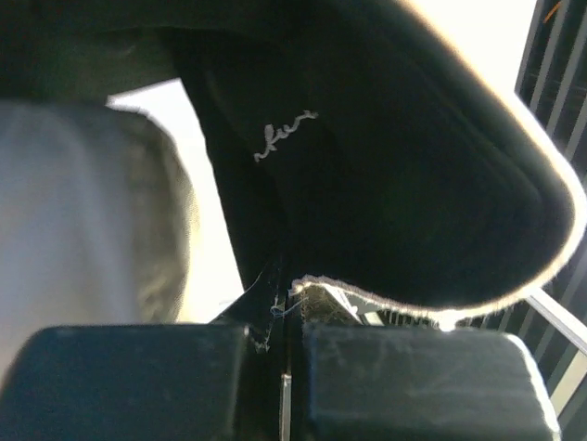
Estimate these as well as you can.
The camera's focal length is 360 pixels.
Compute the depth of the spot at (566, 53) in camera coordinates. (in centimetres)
Roughly 186.7 cm from the viewpoint.
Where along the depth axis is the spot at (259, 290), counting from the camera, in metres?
The camera is 0.104 m from the spot at (259, 290).
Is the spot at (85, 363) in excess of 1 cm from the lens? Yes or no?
Yes.
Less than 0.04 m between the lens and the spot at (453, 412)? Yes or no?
Yes.
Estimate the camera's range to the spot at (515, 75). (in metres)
Somewhere near 0.762 m.
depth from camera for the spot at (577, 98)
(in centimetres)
It's roughly 186.1 cm from the lens.
